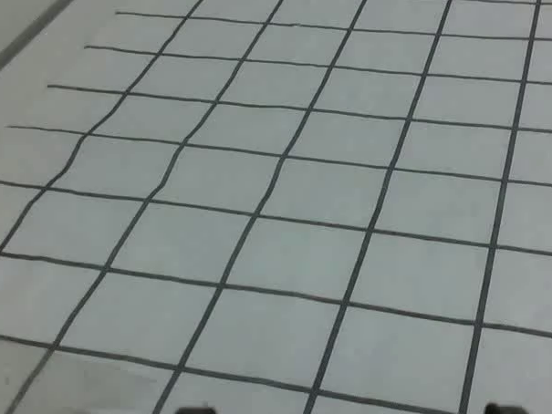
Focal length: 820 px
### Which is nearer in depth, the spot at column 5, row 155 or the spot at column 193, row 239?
the spot at column 193, row 239

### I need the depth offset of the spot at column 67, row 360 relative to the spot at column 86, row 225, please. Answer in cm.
-5.7cm

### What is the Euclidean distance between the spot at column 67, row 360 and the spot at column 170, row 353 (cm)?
3.5cm

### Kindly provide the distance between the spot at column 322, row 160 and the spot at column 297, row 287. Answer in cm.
8.0cm

